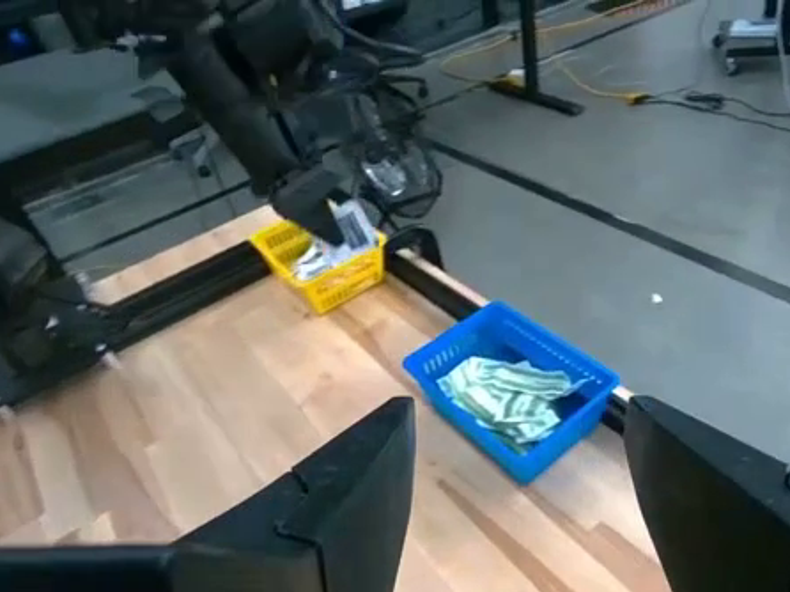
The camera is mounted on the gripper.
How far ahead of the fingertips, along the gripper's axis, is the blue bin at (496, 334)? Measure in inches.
The blue bin at (496, 334) is 16.3 inches ahead.
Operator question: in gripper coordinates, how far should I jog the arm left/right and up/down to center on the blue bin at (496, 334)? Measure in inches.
Move the gripper 0.4 inches right and 5.9 inches down.
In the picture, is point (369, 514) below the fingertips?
Yes.
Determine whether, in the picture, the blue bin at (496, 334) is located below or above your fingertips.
In the picture, the blue bin at (496, 334) is above the fingertips.
